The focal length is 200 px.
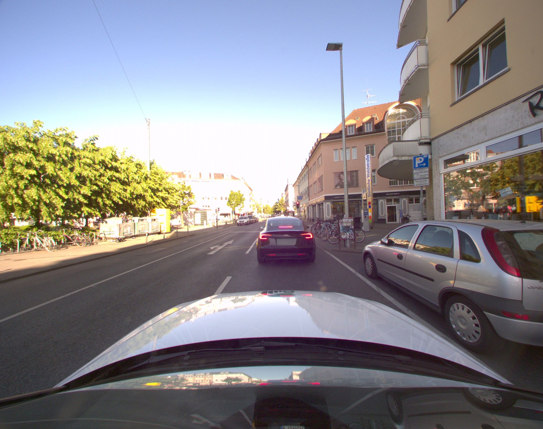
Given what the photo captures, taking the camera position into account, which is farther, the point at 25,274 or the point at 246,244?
the point at 246,244

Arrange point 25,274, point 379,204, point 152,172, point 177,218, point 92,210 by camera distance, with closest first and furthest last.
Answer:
point 25,274
point 92,210
point 152,172
point 379,204
point 177,218

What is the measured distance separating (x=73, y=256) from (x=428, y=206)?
1730 cm

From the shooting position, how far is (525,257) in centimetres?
217

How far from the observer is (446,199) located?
8.12 metres

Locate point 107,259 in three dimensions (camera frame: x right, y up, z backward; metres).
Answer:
(-7.21, -1.95, -8.74)

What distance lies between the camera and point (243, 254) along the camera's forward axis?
7721mm

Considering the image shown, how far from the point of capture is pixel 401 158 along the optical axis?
8.71m

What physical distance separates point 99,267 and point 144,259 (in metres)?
1.36

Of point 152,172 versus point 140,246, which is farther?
point 152,172

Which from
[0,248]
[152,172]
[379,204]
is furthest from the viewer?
[379,204]

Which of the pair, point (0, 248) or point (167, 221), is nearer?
point (0, 248)

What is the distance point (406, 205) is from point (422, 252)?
24.8m

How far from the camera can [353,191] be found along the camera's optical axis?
85.5 feet

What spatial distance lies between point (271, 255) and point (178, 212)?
38222 mm

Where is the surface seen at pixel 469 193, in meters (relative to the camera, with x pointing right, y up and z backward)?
(7.88, 0.78, -8.22)

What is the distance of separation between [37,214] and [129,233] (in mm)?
4661

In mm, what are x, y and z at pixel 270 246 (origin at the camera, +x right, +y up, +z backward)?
(-143, -938, -5876)

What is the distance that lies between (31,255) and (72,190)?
158 inches

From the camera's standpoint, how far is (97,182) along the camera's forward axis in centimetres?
1335

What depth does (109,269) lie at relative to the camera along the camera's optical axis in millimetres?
6468

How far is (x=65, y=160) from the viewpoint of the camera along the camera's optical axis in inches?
478

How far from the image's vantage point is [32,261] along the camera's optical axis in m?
8.01
